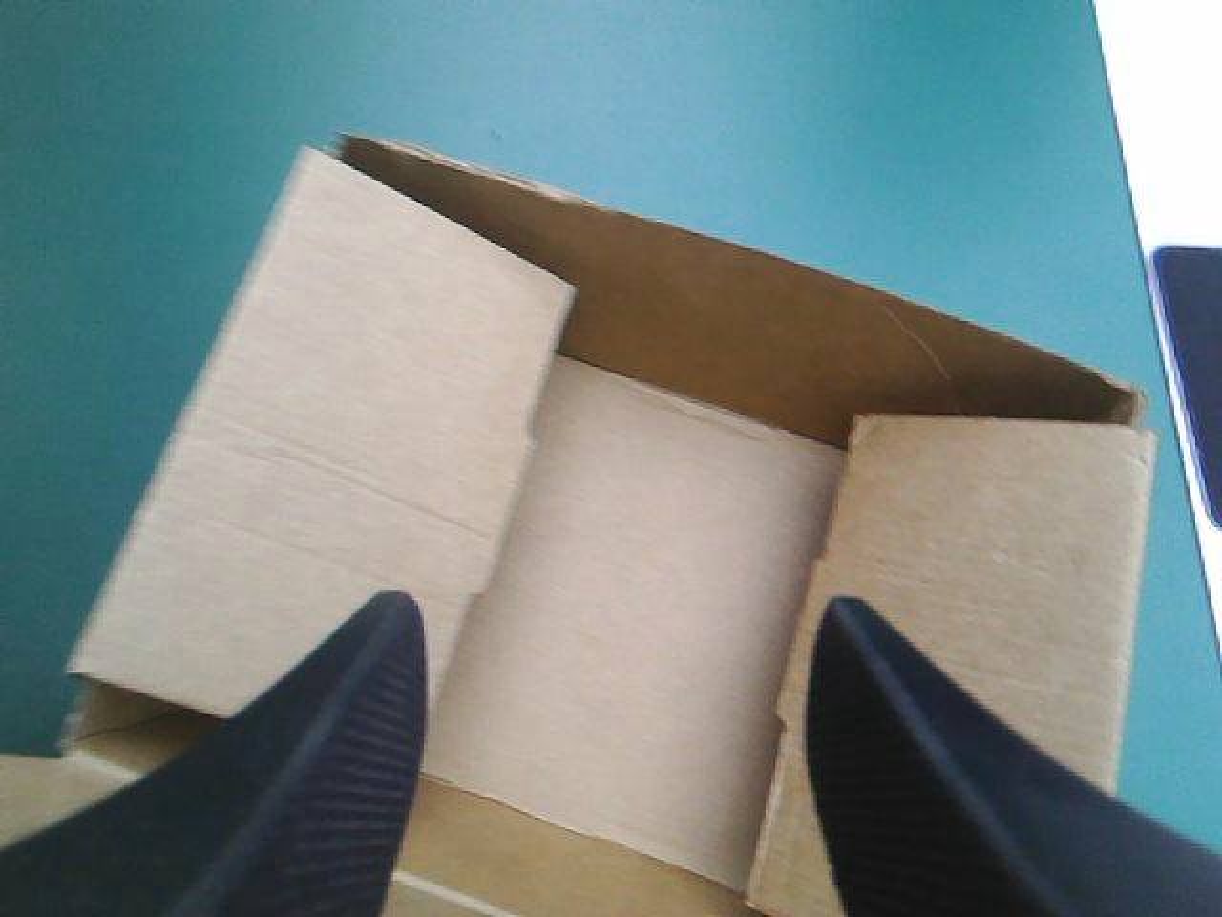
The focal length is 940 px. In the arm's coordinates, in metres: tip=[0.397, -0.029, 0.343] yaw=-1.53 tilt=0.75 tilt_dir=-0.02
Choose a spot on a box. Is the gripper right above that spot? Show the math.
Box: pixel (554, 415)
Going straight down, the gripper lands at: (566, 750)
Gap right in the picture ≈ -0.010 m
Gap up in the picture ≈ 0.137 m
Picture right, in the arm's axes = (cos(yaw), sin(yaw)) = (cos(-1.53), sin(-1.53)) = (0.041, -0.999)
Picture up, in the arm's axes = (-sin(yaw), cos(yaw)) = (0.999, 0.041)
Move = gap right * picture right + gap up * picture up = -0.010 * (0.041, -0.999) + 0.137 * (0.999, 0.041) = (0.136, 0.016) m
Target = tip + move = (0.397, -0.029) + (0.136, 0.016) = (0.533, -0.013) m
Distance to move = sqrt(0.136^2 + 0.016^2) = 0.137 m
Lined up (within 0.02 m)? 0.137 >= 0.02, so no
